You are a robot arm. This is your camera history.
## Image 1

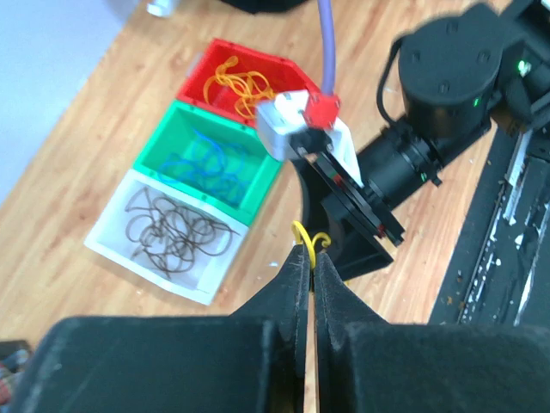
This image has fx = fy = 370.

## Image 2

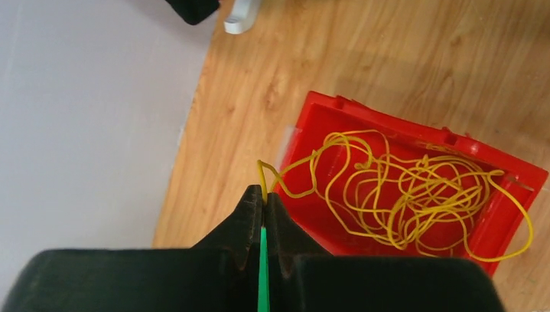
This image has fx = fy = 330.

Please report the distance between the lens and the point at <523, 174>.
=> 0.224 m
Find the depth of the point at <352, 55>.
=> 0.355 m
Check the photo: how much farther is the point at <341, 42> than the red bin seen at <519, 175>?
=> 0.139 m
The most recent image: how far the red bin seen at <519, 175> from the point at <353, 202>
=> 0.147 m
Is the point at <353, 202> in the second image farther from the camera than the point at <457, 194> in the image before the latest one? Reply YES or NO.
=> NO
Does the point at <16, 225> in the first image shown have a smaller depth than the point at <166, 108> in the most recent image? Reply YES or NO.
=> NO
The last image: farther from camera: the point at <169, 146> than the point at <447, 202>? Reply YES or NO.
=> YES
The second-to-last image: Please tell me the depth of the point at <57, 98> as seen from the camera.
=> 0.689 m
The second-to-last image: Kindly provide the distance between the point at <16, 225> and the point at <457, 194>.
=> 0.703 m
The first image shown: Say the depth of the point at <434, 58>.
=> 0.208 m
